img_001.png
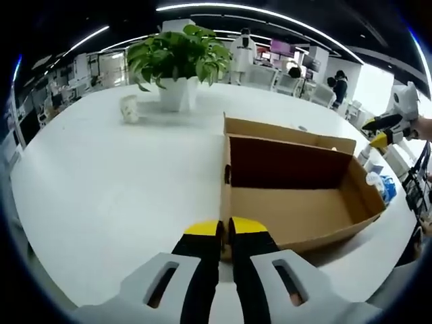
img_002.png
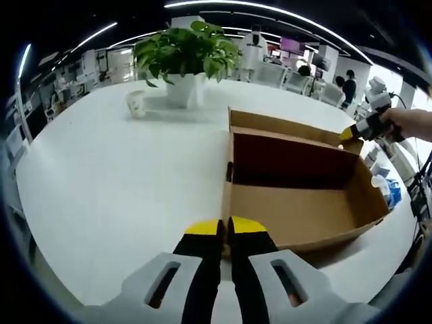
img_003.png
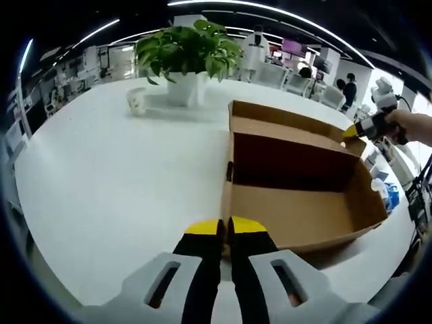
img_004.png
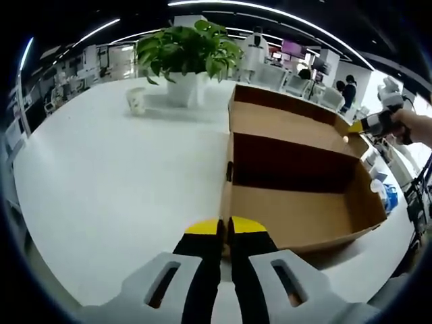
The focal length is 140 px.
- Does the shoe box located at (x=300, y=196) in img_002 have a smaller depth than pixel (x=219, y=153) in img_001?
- yes
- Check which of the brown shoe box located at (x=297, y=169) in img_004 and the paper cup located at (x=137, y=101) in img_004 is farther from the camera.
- the paper cup
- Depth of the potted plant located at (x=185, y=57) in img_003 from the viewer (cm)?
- 33.5 cm
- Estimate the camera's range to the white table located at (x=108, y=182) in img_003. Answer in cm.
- 20.9 cm
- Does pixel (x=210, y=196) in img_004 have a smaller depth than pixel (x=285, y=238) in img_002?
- no
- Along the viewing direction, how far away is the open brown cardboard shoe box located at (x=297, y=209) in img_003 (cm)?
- 20.9 cm
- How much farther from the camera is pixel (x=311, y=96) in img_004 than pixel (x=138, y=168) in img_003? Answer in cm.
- 283.8 cm
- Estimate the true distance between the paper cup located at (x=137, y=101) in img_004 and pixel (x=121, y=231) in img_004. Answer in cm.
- 38.2 cm
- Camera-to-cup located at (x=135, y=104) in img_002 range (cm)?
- 37.8 cm
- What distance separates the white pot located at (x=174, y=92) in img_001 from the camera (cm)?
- 42.2 cm
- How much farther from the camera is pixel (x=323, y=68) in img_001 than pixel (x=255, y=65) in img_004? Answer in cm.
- 245.3 cm
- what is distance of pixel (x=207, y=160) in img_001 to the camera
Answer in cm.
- 29.8 cm
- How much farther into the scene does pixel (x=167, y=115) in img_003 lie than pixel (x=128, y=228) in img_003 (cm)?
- 25.9 cm
